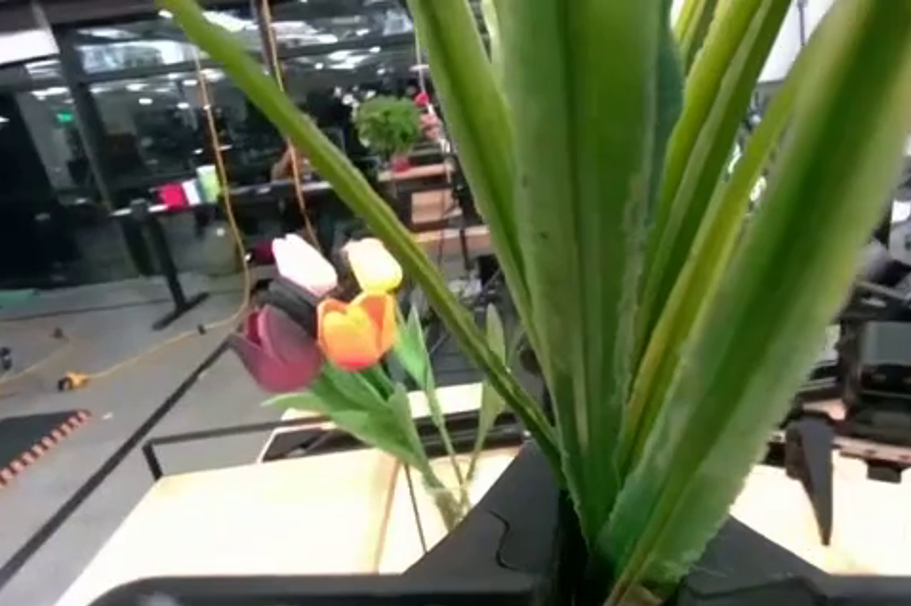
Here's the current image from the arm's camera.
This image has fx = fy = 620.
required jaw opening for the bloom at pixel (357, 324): 4.0 cm.
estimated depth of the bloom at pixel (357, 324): 33.0 cm.
